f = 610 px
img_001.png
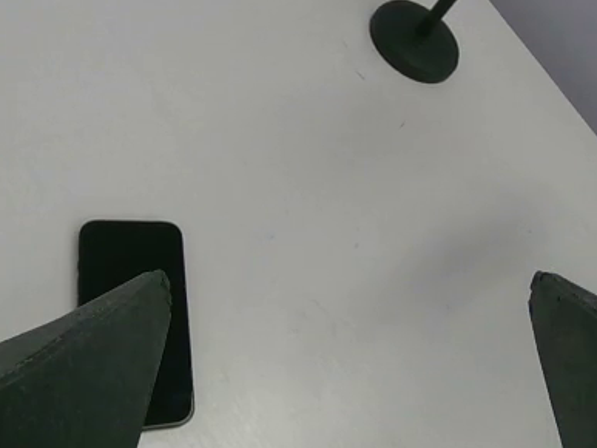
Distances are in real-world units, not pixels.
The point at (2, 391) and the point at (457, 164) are 57.7 cm apart.
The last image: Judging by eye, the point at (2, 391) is 8.5 cm from the camera.
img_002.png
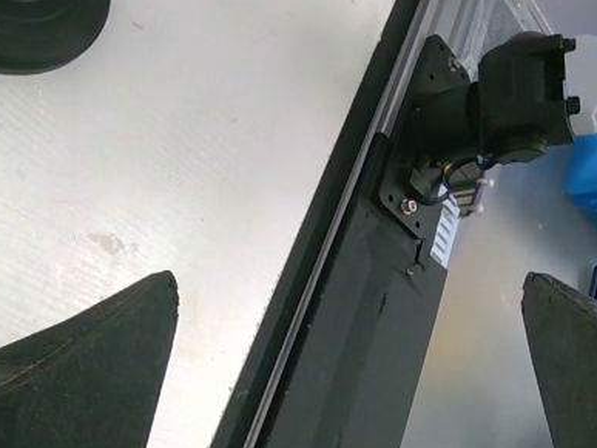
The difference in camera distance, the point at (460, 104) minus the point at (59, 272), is 16.2 cm.
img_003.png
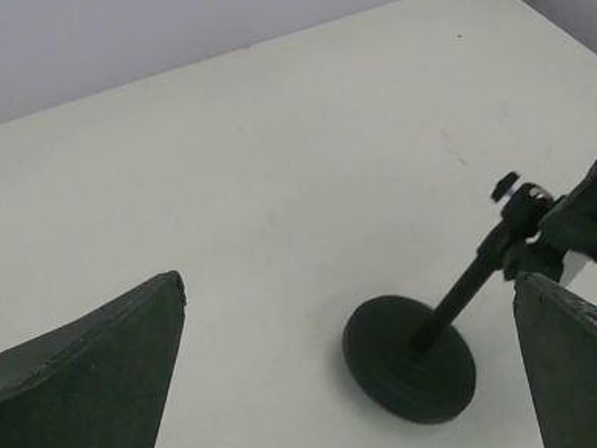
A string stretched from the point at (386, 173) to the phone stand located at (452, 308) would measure 21.7 cm.
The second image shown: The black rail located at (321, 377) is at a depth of 43.1 cm.
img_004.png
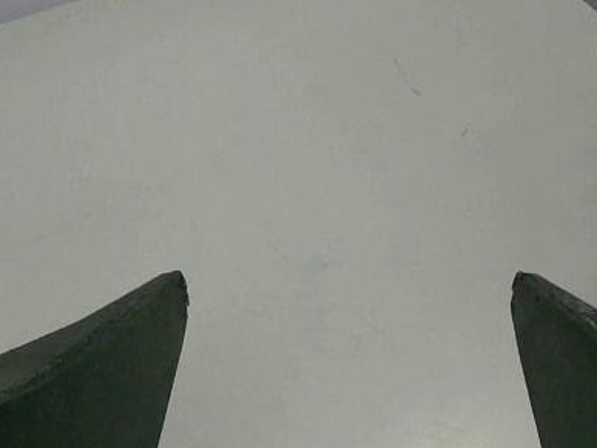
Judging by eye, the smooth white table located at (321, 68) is 61.7 cm from the camera.
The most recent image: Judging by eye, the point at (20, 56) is 60.1 cm from the camera.
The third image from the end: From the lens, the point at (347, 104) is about 48.7 cm away.
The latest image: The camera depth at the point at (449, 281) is 49.0 cm.
